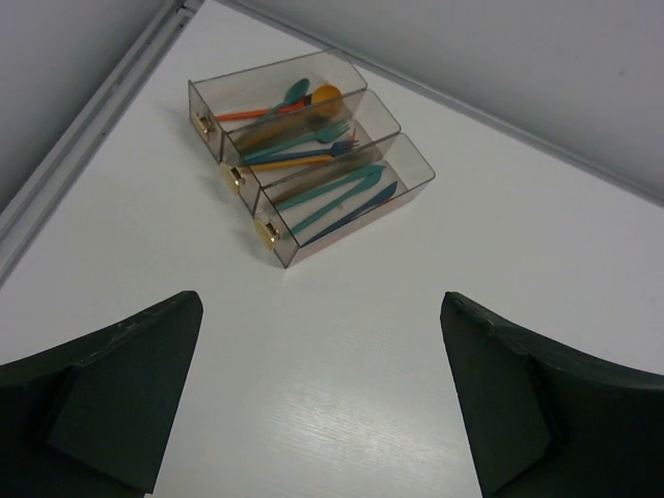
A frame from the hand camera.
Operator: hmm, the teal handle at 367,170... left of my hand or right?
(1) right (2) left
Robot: (1)
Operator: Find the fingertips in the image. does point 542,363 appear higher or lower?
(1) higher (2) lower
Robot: (2)
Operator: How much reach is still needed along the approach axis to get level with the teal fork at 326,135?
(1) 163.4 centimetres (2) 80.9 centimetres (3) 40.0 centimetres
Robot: (3)
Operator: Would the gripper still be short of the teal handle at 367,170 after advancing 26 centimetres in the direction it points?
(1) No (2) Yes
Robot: (2)
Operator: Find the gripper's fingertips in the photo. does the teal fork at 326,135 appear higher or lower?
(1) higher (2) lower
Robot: (1)
